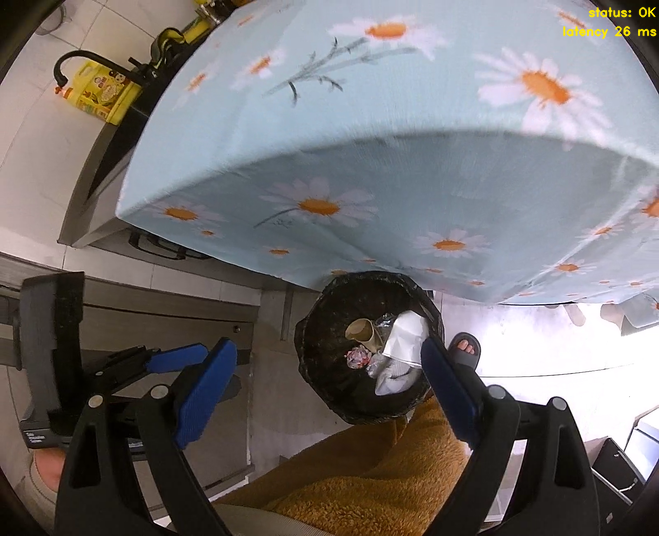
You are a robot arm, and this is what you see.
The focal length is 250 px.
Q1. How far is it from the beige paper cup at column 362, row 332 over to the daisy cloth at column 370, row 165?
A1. 42.8 cm

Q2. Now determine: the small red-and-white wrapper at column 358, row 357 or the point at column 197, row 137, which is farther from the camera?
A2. The small red-and-white wrapper at column 358, row 357

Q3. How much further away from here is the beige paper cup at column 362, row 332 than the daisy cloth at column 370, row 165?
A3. 39.6 cm

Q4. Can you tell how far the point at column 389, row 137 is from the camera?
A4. 7.0 cm

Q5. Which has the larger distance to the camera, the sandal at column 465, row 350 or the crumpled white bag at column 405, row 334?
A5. The sandal

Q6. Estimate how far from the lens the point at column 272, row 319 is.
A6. 108.4 cm

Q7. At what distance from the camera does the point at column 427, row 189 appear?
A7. 9.8 cm

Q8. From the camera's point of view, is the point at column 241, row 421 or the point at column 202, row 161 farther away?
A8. The point at column 241, row 421

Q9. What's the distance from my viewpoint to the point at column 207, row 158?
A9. 10.4 cm

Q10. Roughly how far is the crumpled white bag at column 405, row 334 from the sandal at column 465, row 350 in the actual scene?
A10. 50.7 cm

